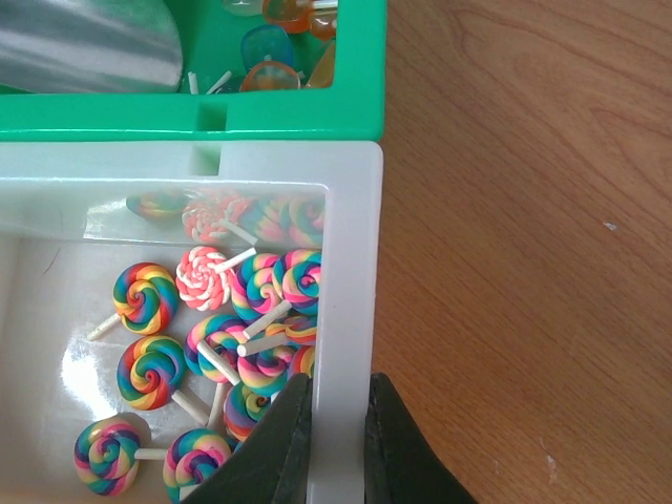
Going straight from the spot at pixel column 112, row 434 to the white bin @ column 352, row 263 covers 12.4 centimeters.
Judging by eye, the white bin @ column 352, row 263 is 7.6 centimeters from the camera.
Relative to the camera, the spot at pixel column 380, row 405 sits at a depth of 7.4 centimeters.
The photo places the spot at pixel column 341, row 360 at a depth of 7.6 centimeters.
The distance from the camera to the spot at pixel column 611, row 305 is 14.0 centimeters.
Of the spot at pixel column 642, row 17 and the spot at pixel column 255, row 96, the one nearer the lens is the spot at pixel column 255, row 96.
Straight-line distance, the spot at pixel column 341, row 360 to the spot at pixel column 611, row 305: 11.4 centimeters.
